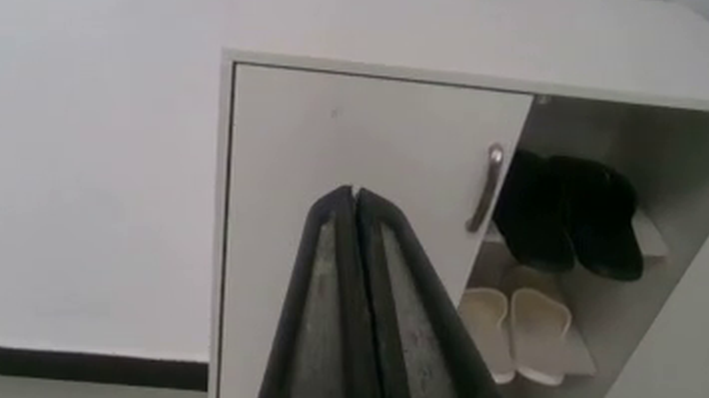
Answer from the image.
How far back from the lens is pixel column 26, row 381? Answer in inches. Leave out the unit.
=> 42.1
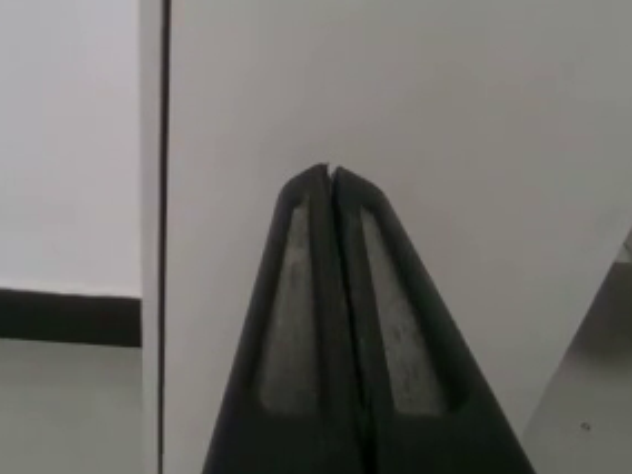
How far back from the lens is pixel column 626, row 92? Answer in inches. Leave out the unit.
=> 12.6
